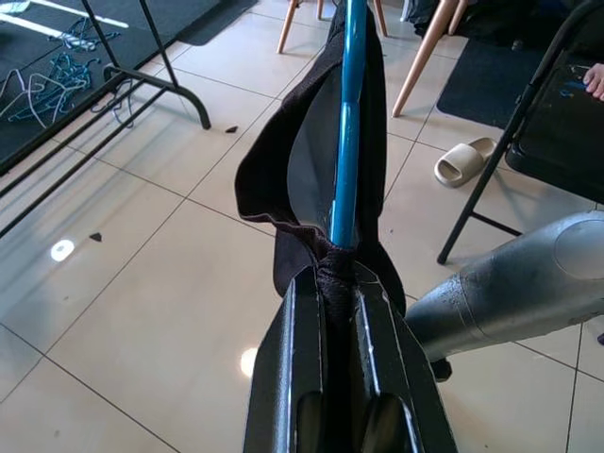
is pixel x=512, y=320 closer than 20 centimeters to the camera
No
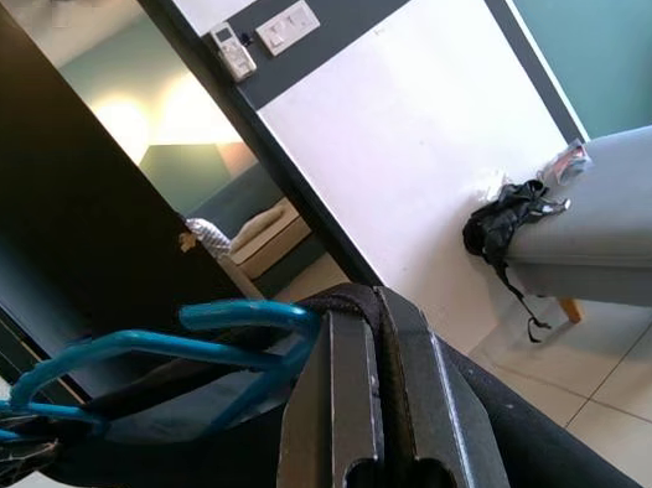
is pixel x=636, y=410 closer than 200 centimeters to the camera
Yes
